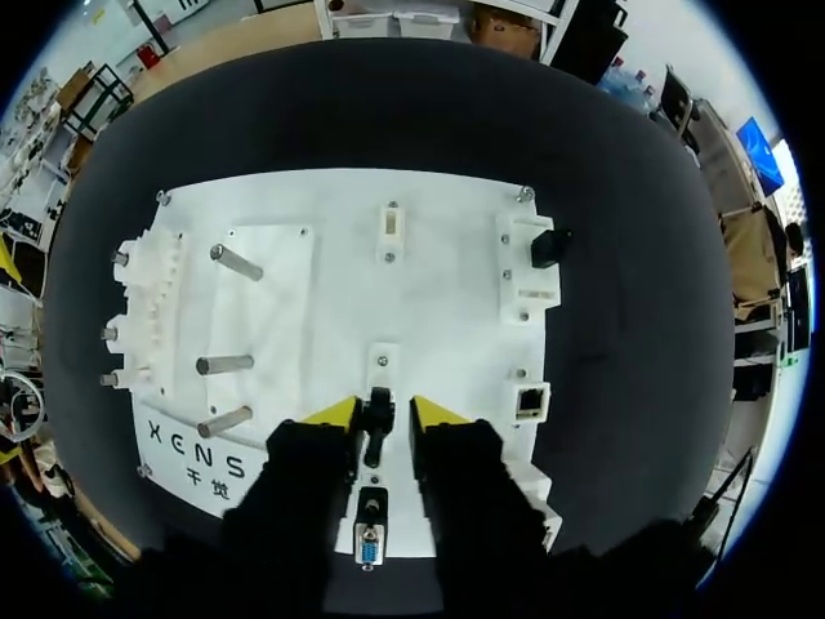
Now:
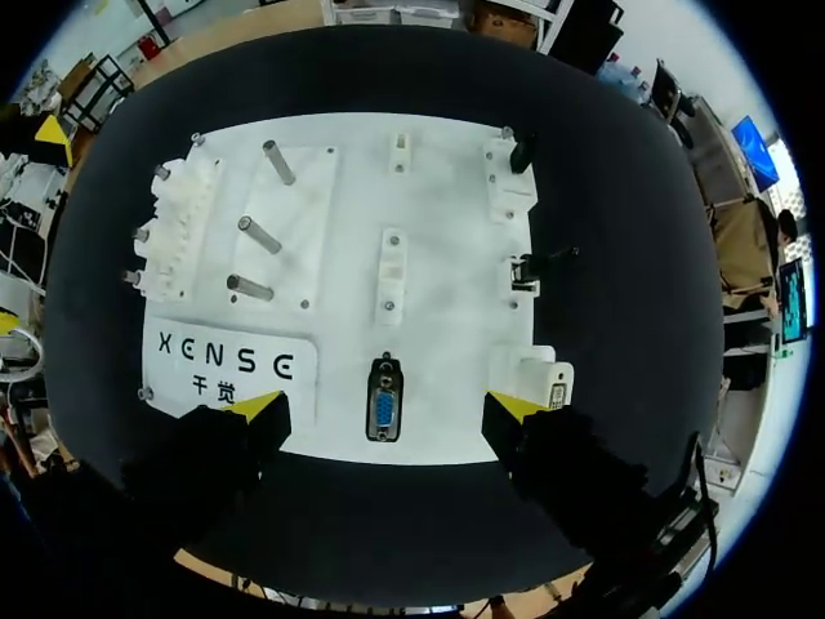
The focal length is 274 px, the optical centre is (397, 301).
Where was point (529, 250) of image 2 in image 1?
[541, 358]
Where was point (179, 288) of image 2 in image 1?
[160, 384]
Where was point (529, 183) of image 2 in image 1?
[552, 281]
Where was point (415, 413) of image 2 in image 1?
[406, 523]
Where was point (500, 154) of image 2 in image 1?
[519, 238]
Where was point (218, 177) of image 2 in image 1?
[183, 257]
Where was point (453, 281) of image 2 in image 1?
[450, 404]
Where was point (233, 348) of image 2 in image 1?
[221, 454]
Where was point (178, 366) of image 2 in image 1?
[171, 456]
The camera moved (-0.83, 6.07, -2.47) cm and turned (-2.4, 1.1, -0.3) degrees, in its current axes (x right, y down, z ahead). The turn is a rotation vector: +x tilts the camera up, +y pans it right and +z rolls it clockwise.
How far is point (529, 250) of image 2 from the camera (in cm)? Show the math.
In image 1: (541, 358)
Lens distortion: too large to triangulate
Estimated depth ≈ 16.5 cm
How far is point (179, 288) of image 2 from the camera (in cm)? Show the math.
In image 1: (160, 384)
Lens distortion: too large to triangulate
Estimated depth ≈ 15.4 cm
